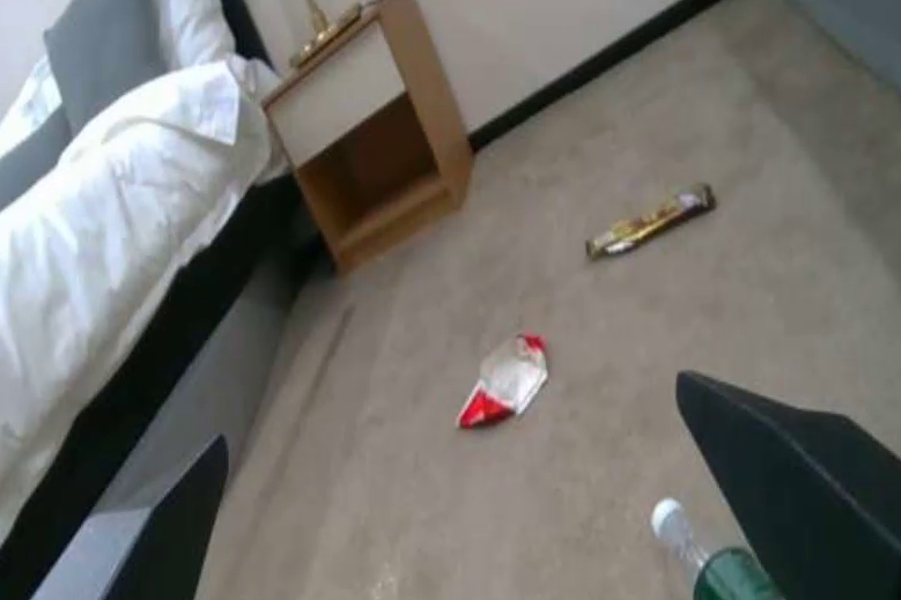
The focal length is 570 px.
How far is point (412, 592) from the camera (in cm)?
69.8
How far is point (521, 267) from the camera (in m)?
1.106
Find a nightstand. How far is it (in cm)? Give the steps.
Location: (366, 91)
Endpoints: (292, 165), (451, 94)
Size in the image = sqrt((451 - 292)**2 + (165 - 94)**2) = 174 px
Real size ~ 47.4 cm
Distance from the camera = focal length * real size / size in the image = 570 * 47.4 / 174 = 155.3 cm
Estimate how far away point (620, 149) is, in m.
1.199
